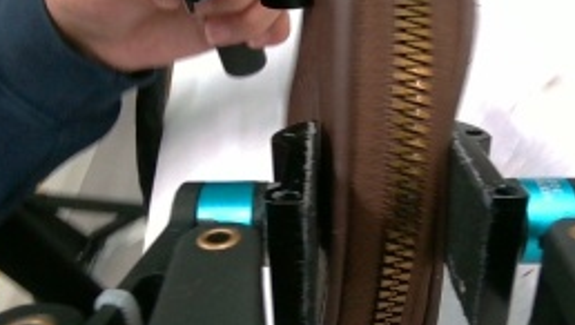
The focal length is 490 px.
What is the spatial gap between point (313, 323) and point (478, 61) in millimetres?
166

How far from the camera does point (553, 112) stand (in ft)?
0.554

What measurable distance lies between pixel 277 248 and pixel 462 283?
0.036 metres

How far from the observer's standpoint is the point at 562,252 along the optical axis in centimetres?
6.8

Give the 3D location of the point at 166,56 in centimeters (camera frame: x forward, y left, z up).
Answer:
(29.0, 6.8, 6.0)

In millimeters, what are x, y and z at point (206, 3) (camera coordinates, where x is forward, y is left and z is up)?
(242, 38, 76)

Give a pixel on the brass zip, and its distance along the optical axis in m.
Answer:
(404, 145), 0.097 m

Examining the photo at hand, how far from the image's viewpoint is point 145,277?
0.259ft

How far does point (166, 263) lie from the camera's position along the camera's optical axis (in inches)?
3.22

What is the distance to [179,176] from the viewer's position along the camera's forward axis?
0.988ft

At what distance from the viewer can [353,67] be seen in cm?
11.0

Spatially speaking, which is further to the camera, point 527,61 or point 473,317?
point 527,61

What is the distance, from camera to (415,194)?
0.093m

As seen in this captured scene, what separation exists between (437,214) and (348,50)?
0.128 ft

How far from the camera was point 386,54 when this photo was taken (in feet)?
0.346

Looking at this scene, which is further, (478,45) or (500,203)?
(478,45)

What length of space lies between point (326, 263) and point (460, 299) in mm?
29

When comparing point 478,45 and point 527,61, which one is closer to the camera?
point 527,61
